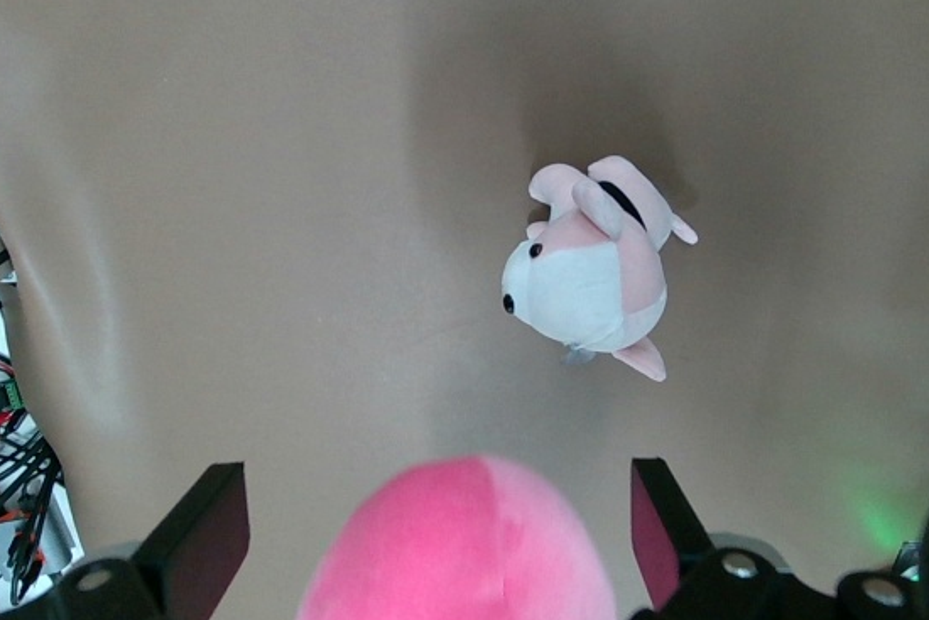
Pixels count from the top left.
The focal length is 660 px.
How far away from the fingertips is the pink toy near (468, 546) in millimeters?
Answer: I'd put it at 64 millimeters.
